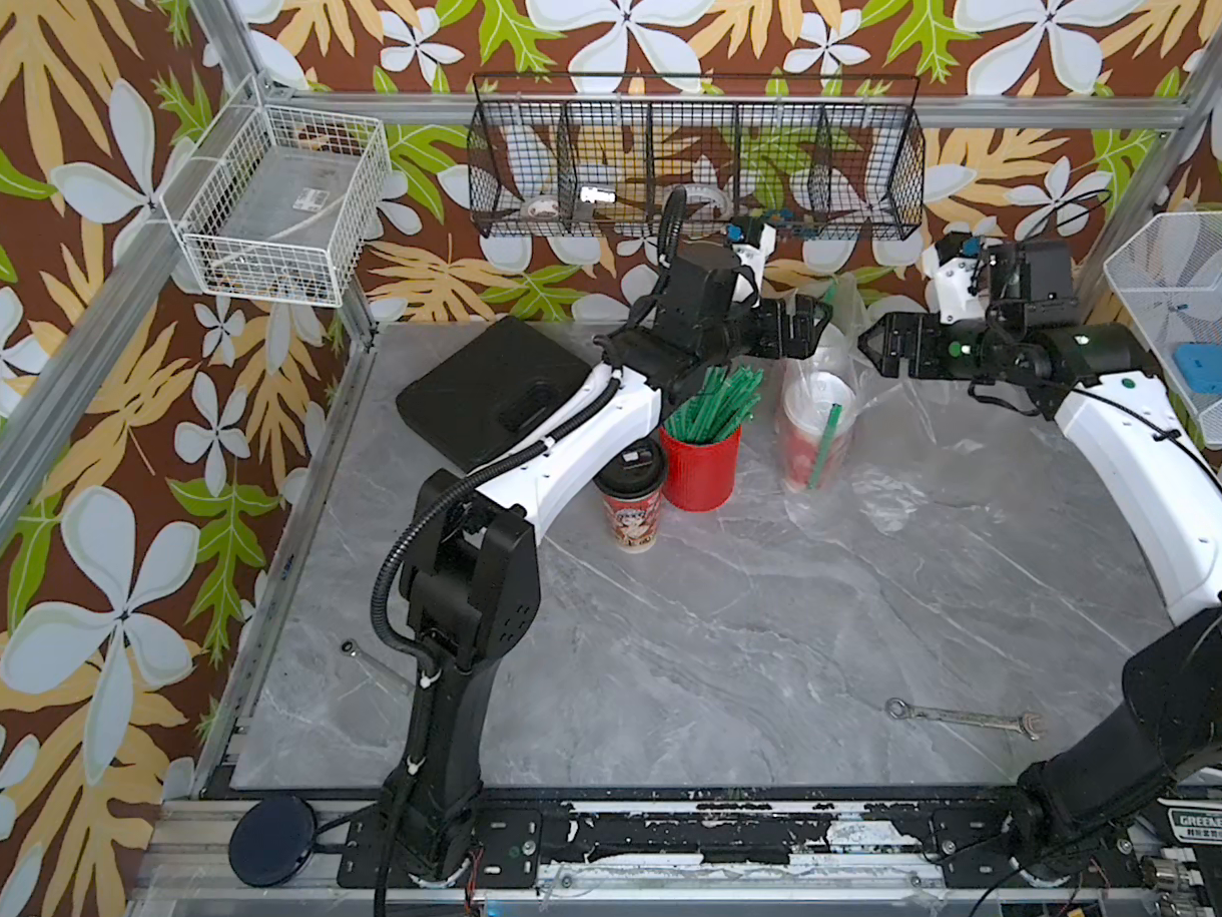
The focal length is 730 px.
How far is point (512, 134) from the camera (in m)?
0.965
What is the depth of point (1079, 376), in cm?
55.0
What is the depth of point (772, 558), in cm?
96.6
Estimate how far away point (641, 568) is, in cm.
99.6
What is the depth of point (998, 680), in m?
0.874
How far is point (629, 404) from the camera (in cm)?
61.8
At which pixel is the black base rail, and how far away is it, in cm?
(538, 839), 75.9 cm
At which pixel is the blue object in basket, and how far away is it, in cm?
(1212, 368), 81.5 cm
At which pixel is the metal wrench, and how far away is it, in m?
(898, 708), 0.849 m
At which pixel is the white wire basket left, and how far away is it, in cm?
(269, 200), 88.0 cm
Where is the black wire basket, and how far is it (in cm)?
(603, 154), 101.1 cm
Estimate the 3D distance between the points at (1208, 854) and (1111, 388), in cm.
55.2
